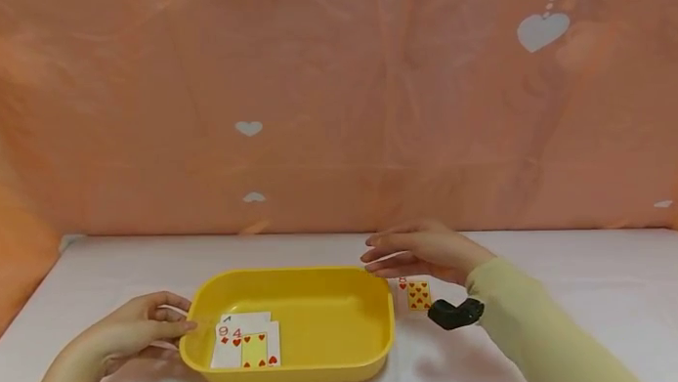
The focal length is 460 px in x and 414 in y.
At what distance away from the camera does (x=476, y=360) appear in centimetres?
56.5

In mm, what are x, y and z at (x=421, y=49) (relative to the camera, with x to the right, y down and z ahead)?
(88, -167, 498)

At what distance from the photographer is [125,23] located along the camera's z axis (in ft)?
1.58

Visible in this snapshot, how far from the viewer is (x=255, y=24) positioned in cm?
48.1

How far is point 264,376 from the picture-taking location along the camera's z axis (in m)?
0.54

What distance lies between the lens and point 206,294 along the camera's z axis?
1.929 ft

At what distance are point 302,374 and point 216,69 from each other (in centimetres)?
39.7

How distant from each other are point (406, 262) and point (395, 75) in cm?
24.1

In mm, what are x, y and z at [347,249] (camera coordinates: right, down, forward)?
(16, 115, 805)

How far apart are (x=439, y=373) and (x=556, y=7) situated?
48.1cm

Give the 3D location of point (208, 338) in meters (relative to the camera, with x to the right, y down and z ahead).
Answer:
(-0.166, 0.210, 0.593)

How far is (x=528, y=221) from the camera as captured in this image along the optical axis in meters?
0.73

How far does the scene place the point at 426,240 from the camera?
497mm

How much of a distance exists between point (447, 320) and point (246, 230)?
0.41 meters

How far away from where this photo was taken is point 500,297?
1.394 feet

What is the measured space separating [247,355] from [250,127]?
1.033ft

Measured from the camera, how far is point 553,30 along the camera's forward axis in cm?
50.2

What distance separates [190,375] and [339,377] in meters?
0.18
